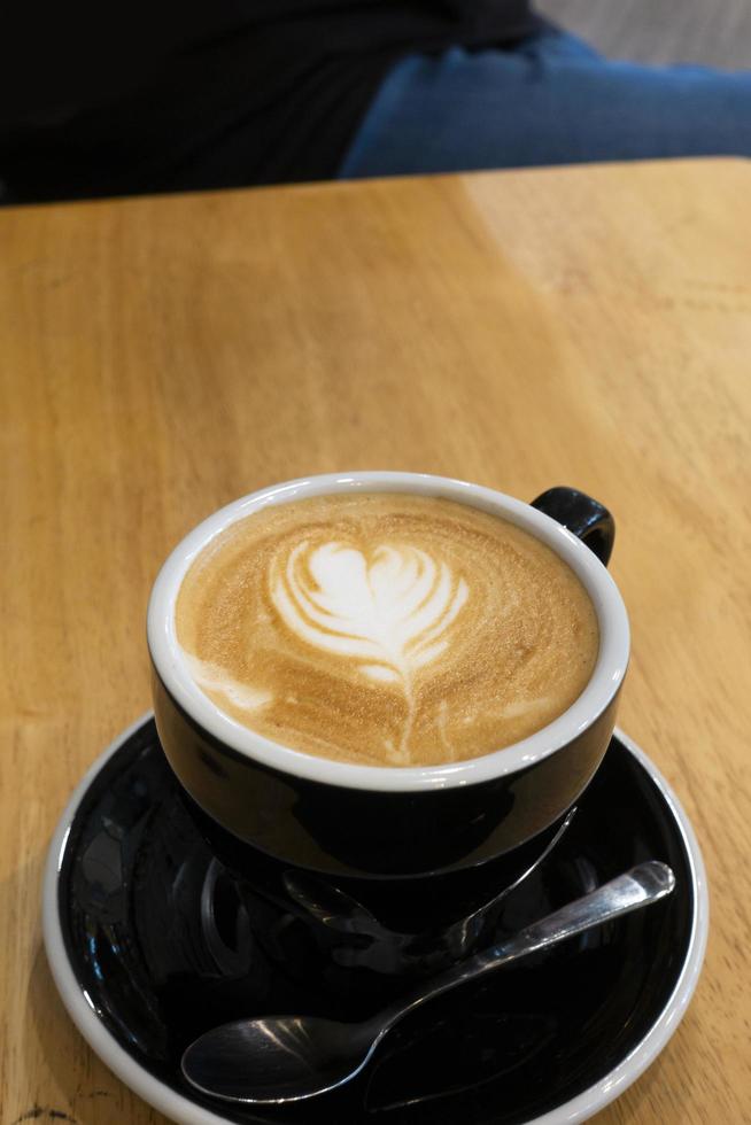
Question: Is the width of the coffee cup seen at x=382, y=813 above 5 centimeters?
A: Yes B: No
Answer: A: Yes

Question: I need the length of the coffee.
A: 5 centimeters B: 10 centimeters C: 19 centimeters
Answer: B: 10 centimeters

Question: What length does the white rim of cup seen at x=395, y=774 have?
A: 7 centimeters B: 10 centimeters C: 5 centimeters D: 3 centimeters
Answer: B: 10 centimeters

